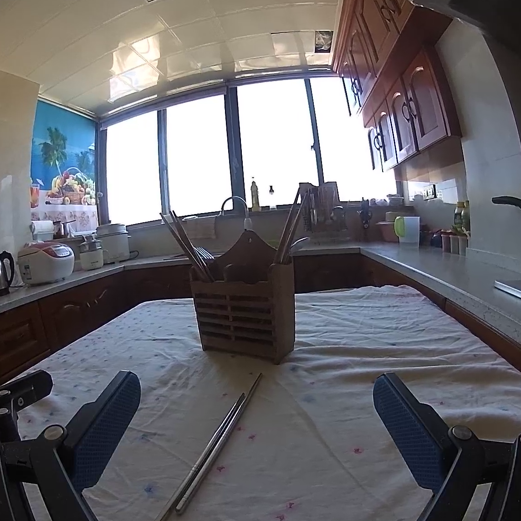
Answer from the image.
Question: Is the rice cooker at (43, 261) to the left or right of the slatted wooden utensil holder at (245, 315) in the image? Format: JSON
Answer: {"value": "left"}

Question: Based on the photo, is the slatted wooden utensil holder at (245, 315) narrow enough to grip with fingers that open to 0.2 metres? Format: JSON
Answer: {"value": true}

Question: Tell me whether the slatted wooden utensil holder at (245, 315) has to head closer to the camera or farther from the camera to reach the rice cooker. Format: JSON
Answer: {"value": "farther"}

